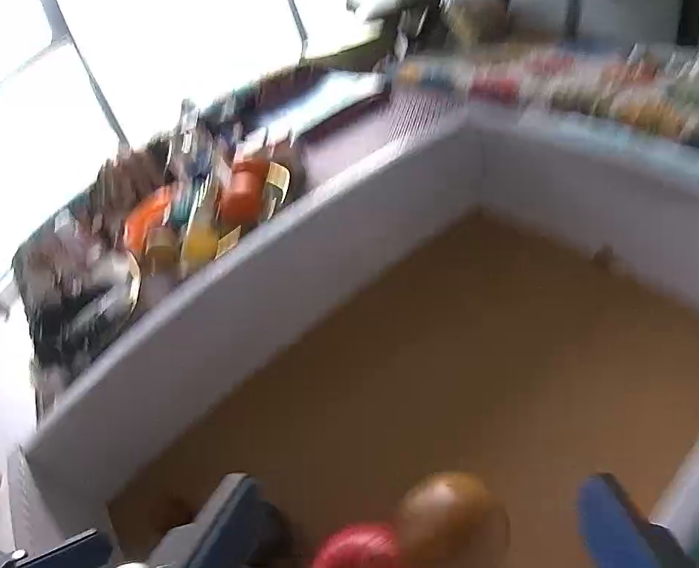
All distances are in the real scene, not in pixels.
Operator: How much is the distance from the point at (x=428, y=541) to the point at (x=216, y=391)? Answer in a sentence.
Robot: It's about 243 millimeters.
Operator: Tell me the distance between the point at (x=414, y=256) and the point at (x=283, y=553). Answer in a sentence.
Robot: That's roughly 263 millimeters.
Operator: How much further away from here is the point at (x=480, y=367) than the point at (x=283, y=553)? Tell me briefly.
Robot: Just about 55 millimeters.
